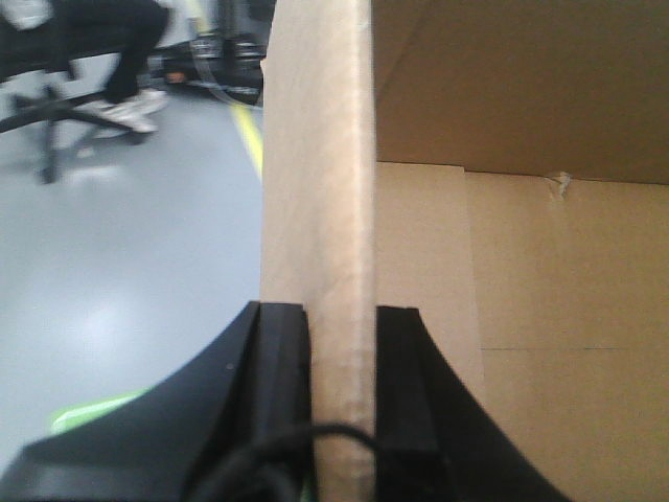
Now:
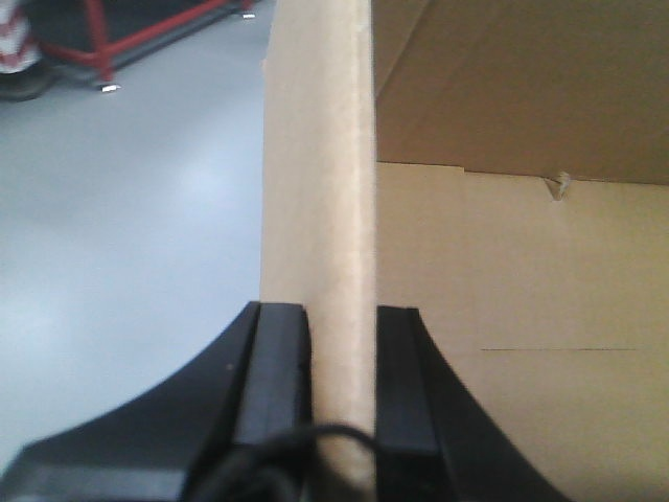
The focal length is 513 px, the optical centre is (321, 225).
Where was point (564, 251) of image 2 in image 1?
[563, 252]
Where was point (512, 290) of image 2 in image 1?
[511, 291]
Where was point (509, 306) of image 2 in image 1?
[507, 308]
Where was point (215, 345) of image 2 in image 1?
on the gripper
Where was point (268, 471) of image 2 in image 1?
on the gripper
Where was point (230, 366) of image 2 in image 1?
on the gripper
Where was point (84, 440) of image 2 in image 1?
on the gripper
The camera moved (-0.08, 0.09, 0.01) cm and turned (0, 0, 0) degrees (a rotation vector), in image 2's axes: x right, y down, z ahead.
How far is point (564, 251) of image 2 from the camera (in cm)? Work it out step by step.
Match in image 1: (563, 252)
Lens distortion: small
With the camera's turn undone = (563, 252) rotated by (0, 0, 0) degrees = (563, 252)
Parallax in x = 563 - 564 = -1 px, too small to triangulate
Depth by eye ~ 37.9 cm
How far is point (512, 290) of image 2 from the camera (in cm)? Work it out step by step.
Match in image 1: (511, 291)
Lens distortion: small
With the camera's turn undone = (511, 291) rotated by (0, 0, 0) degrees = (511, 291)
Parallax in x = 511 - 512 = -1 px, too small to triangulate
Depth by eye ~ 35.5 cm
